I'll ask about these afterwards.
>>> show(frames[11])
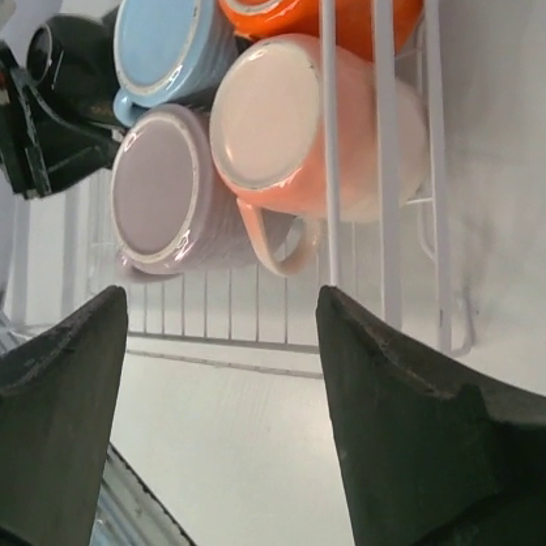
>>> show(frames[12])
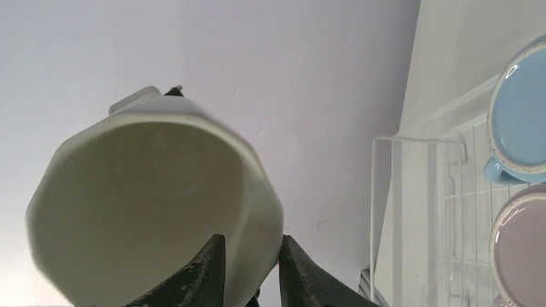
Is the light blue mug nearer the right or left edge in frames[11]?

left

